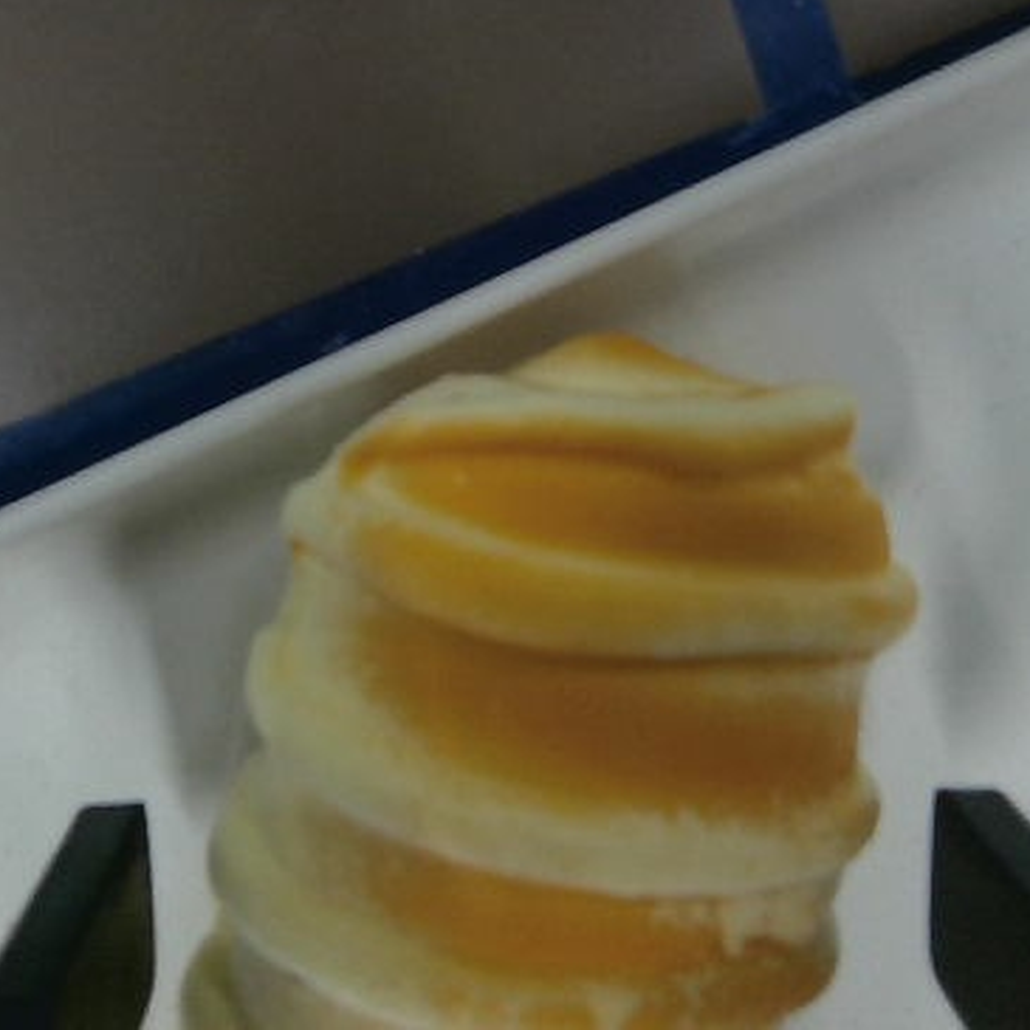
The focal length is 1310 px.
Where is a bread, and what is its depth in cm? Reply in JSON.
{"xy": [571, 633], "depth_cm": 11.6}
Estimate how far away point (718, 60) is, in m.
0.149
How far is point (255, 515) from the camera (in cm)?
15.2
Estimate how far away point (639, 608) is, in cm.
11.6
